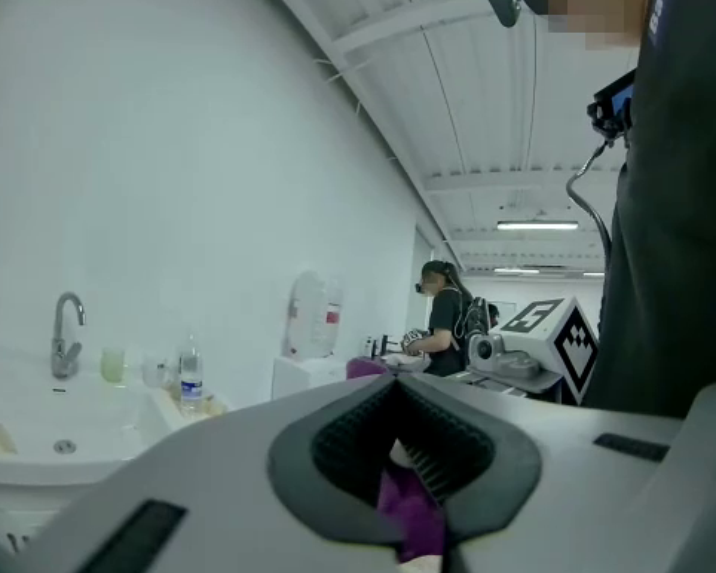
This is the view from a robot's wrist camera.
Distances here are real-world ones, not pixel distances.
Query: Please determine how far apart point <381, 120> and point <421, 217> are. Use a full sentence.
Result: A string stretched from point <381, 120> to point <421, 217> would measure 1.76 m.
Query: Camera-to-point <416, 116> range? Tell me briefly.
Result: The depth of point <416, 116> is 1.74 m.
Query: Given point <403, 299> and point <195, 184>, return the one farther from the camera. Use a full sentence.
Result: Measured from the camera, the farther of point <403, 299> and point <195, 184> is point <403, 299>.
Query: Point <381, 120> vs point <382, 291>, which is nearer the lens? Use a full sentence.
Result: Between point <381, 120> and point <382, 291>, the one more in the foreground is point <381, 120>.
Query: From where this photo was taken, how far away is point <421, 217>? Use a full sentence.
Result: The estimated depth of point <421, 217> from the camera is 3.20 m.
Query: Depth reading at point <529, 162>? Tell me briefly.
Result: The distance from the camera to point <529, 162> is 1.88 m.
